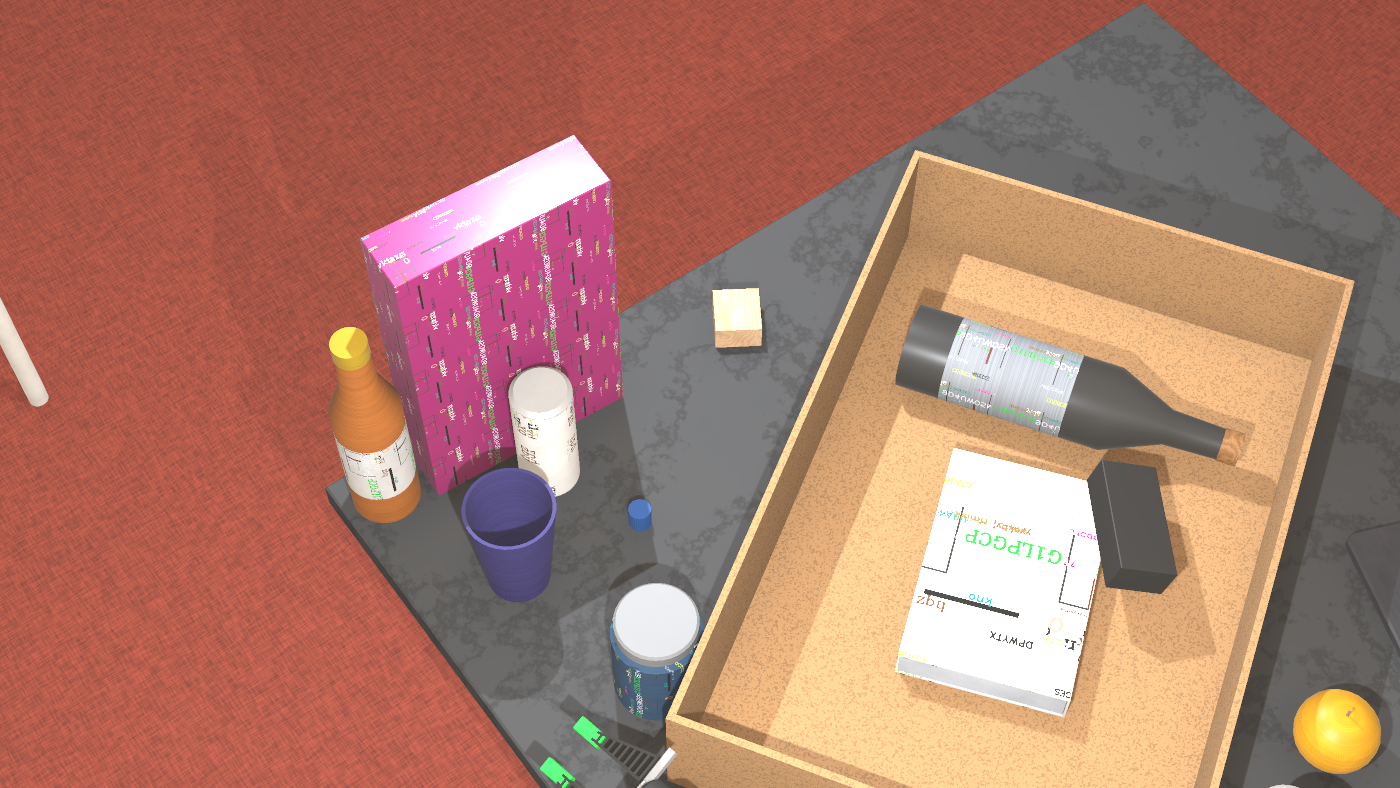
Q: Range to the box @ (498,304)? Answer in centimetres. Round it.
A: around 159 cm
Q: please estimate depth for point (782,649)
Answer in centimetres. Round it.
A: around 167 cm
Q: Work out how far the bottle @ (371,433) is from the camera's viewpoint. Answer in centimetres. Round it.
A: around 162 cm
